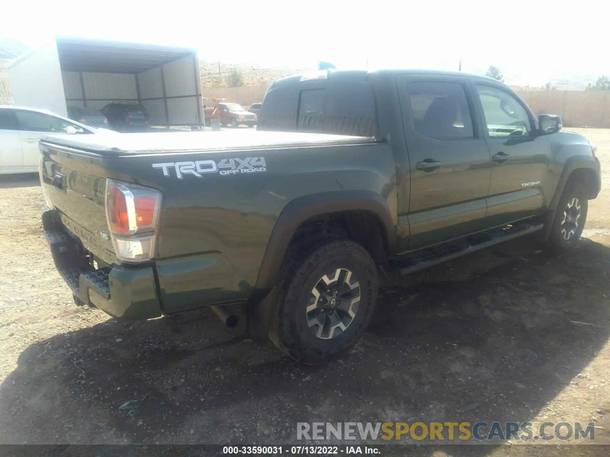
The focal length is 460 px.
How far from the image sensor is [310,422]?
264cm

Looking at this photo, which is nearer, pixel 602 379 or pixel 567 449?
pixel 567 449

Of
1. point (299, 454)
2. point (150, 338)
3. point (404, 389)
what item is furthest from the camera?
point (150, 338)

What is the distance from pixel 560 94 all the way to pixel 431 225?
108ft

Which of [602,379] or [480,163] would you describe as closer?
[602,379]

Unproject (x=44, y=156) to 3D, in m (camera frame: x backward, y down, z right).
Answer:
(-3.26, -0.52, -1.86)

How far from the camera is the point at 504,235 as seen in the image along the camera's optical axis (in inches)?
177

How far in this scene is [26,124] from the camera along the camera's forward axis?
9.33 m

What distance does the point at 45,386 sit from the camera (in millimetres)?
2936

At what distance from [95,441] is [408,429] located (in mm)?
1739

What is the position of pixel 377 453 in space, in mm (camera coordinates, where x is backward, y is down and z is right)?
(-2439, 1203, 387)

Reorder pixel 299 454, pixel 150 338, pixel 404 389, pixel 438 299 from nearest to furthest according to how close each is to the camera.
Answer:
1. pixel 299 454
2. pixel 404 389
3. pixel 150 338
4. pixel 438 299

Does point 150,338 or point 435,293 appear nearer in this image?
point 150,338

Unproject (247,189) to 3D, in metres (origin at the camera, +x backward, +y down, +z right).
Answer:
(-2.53, -0.22, -0.32)

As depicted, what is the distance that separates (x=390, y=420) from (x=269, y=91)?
3231 mm

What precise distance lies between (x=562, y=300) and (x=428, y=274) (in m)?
1.27

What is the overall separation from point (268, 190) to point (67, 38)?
14.4 m

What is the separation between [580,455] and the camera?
2.41 metres

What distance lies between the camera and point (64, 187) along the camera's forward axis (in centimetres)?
292

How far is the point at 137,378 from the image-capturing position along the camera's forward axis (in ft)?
9.98

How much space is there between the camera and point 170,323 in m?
3.79

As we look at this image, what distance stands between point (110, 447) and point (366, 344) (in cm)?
187

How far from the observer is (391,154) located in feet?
10.6
